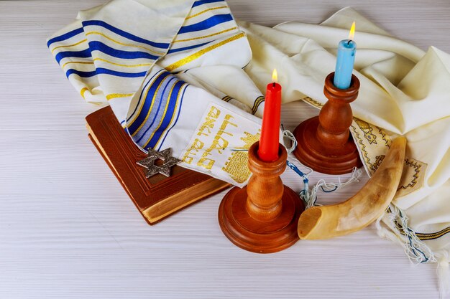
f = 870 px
Physically, the blue candle seen at column 345, row 62 is about 0.10 meters in length.
A string stretched from the wooden candlestick holder seen at column 262, row 207 to the white tassel seen at column 403, row 235 would measure 0.22 meters.
Lengthwise, the brown book comes in at around 0.21 meters.
Seen from the camera, the white tassel seen at column 403, row 235 lies at a depth of 1.31 meters.
The span of the red candle seen at column 271, row 122 from edge to edge is 0.02 meters.
